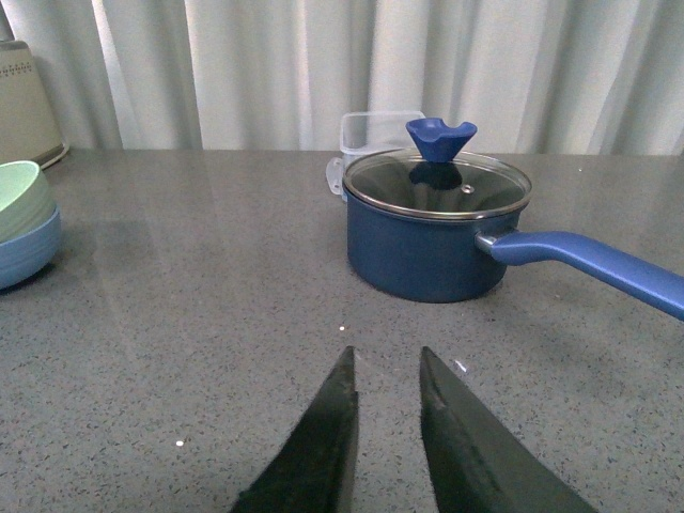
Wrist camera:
Question: distance from camera to point (506, 33), in m? Answer in a sentence.
Answer: Relative to the camera, point (506, 33) sits at a depth of 0.664 m.

Question: Looking from the camera, how much further away is point (218, 295) than point (668, 441), in m? Answer in a sentence.
Answer: Depth-wise, point (218, 295) exceeds point (668, 441) by 0.130 m.

Question: Estimate the distance between the camera and point (475, 400). In m, please. Answer in a sentence.
Answer: Seen from the camera, point (475, 400) lies at a depth of 0.079 m.

Question: In this picture, how far from the camera is point (157, 53), in m? Answer in a sentence.
Answer: The camera sees point (157, 53) at a depth of 0.717 m.

Question: Would point (434, 336) be more than 0.53 m from the camera in this shot?
Answer: No.

Question: distance camera point (392, 120)
In m, please. Answer in a sentence.
Answer: Point (392, 120) is at a depth of 0.735 m.

Question: What is the true 3D distance from point (157, 53) to point (392, 120), in m? Answer in a sentence.
Answer: The real-world distance between point (157, 53) and point (392, 120) is approximately 0.416 m.

Question: Please determine how far apart point (218, 295) and point (475, 400) are. In m, please. Answer in a sentence.
Answer: The Euclidean distance from point (218, 295) to point (475, 400) measures 0.340 m.

